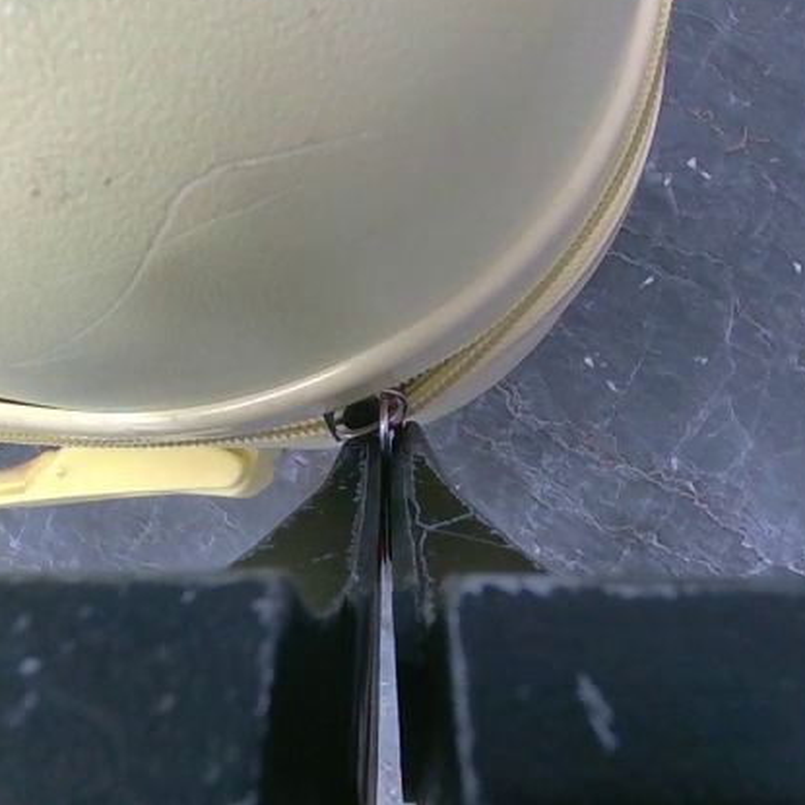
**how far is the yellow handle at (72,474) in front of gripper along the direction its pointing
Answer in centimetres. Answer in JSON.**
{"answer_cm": 1.0}

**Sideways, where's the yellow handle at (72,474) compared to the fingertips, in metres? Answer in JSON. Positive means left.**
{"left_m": 0.076}

